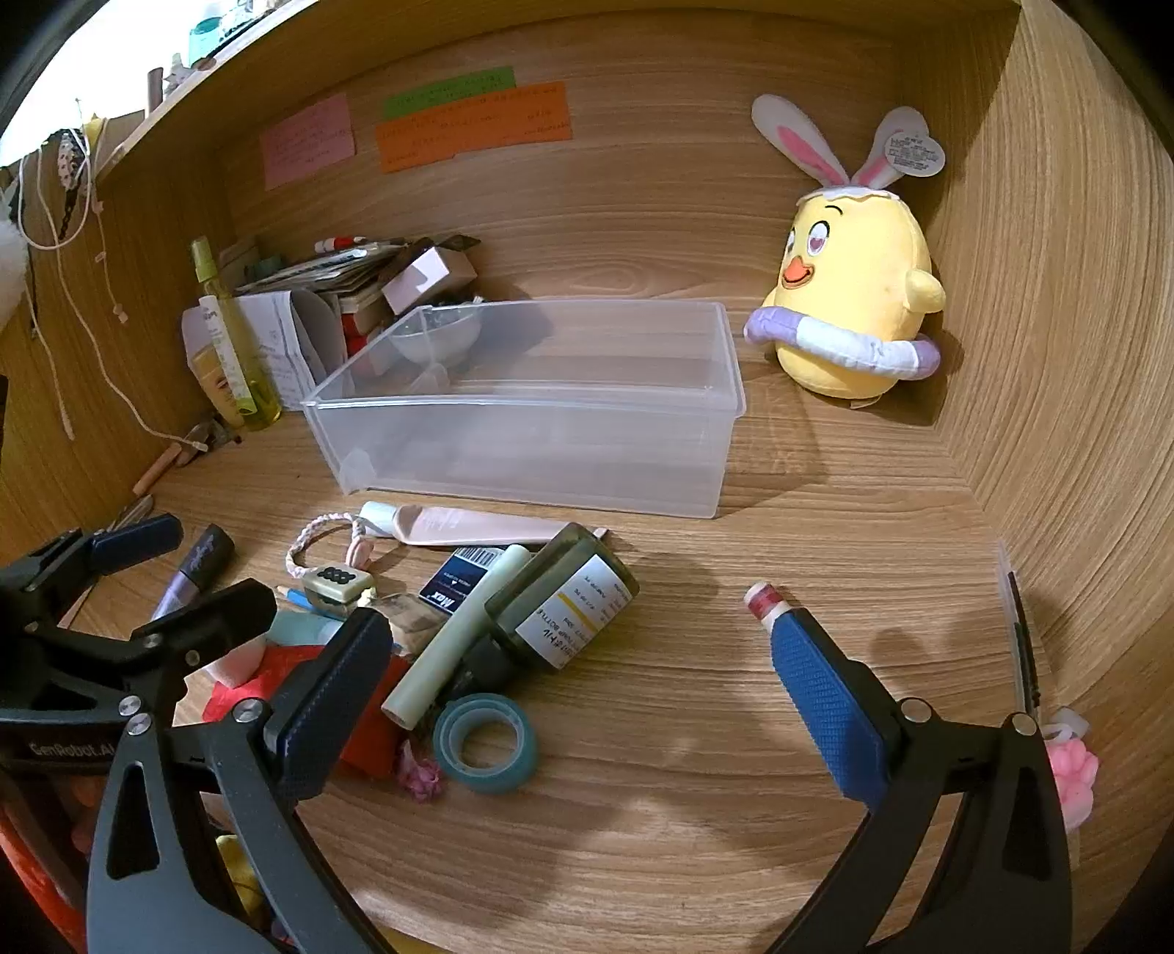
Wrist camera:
Putting the dark green bottle at <572, 588> into the spot the yellow plush chick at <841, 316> currently occupies means moving it which way in the image, left or right? Answer: right
If a sheet were pulled sideways across the picture so it covered the dark green bottle at <572, 588> before the yellow plush chick, which side would it come from, right or left? Answer: left
